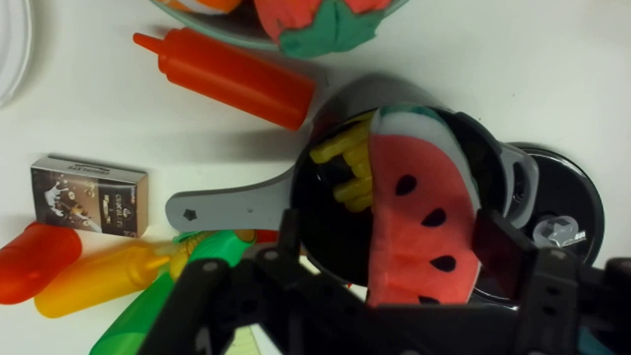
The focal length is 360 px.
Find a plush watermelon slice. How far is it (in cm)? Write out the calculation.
Location: (424, 267)
Endpoints: (373, 204), (479, 205)
Span in the image = √((479 − 373)² + (205 − 204)²) = 106 px
Actual span ≈ 4.6 cm
Depth = focal length × actual span / span in the image = 360 × 4.6 / 106 = 15.6 cm
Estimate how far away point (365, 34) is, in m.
0.131
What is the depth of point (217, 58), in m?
0.215
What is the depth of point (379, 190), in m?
0.167
